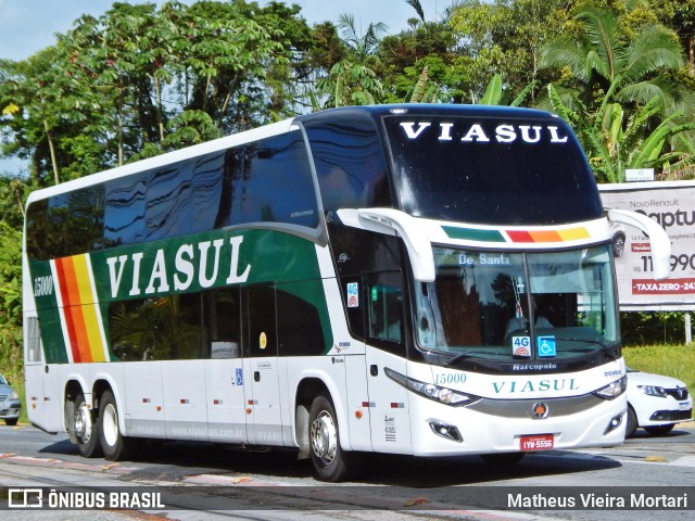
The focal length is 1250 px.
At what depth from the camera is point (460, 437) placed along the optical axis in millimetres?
12453

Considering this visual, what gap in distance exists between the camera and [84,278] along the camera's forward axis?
2011 cm

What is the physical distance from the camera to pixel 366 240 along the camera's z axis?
13320 mm

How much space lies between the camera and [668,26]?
149 feet

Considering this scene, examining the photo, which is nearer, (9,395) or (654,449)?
(654,449)

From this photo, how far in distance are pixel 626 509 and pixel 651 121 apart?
107 feet

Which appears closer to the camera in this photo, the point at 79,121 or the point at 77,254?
the point at 77,254

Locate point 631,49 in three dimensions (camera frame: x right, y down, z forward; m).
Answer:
(9.36, -6.96, 41.34)

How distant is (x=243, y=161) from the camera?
1596 centimetres

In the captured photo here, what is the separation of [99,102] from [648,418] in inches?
1208

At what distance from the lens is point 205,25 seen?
45375 mm

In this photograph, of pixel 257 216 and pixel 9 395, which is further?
pixel 9 395

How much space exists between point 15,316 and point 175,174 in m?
28.6

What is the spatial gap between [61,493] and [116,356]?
5883 mm

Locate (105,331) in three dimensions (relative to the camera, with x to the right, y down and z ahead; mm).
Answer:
(-3748, 1103, 19469)

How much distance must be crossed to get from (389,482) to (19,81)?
37.6 m

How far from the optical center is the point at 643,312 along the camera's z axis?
100ft

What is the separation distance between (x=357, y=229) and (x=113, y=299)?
22.6ft

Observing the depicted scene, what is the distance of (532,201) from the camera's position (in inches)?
525

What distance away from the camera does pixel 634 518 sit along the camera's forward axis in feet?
33.0

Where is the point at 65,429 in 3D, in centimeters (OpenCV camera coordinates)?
(-467, 280, 2078)

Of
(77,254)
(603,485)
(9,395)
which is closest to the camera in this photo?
(603,485)

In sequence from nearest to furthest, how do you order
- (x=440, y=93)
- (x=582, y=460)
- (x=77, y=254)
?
(x=582, y=460) < (x=77, y=254) < (x=440, y=93)
